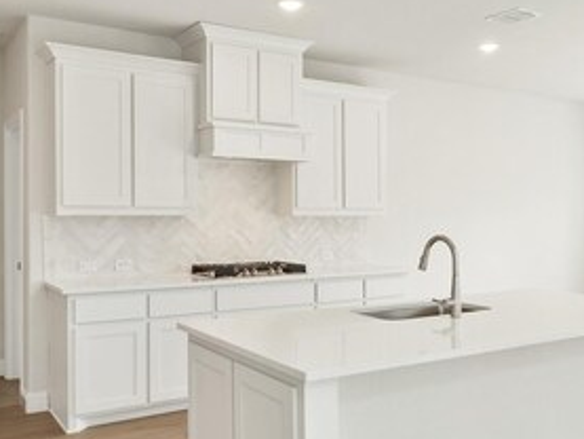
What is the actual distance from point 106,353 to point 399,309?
203cm

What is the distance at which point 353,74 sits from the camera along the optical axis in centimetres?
618

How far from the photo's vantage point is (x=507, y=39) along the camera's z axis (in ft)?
16.7

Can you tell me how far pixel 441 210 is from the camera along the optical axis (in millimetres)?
6721

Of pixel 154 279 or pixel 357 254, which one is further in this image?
pixel 357 254

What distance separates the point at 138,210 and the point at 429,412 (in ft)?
9.20

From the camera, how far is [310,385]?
2.10 meters

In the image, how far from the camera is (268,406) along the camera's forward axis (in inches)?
90.6

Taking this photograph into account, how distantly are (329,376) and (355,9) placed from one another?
3.01 metres

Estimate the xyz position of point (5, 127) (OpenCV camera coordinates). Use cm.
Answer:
(-220, -70, 579)

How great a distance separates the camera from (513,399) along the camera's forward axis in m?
2.92

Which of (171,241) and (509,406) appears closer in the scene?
(509,406)

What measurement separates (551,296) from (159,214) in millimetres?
2678

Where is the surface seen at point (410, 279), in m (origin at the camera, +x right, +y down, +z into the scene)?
(1.12, 0.56, 6.48)

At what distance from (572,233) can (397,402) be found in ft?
19.3

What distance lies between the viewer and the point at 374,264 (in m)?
6.19

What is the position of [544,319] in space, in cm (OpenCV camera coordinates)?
(109, 43, 291)

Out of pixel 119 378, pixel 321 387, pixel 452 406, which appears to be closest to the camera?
pixel 321 387

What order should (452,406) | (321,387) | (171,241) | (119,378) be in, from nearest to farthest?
(321,387)
(452,406)
(119,378)
(171,241)

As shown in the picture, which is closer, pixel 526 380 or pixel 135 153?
pixel 526 380

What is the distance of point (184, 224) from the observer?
5326mm

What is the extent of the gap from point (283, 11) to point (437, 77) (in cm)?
246

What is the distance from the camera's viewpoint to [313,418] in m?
2.11
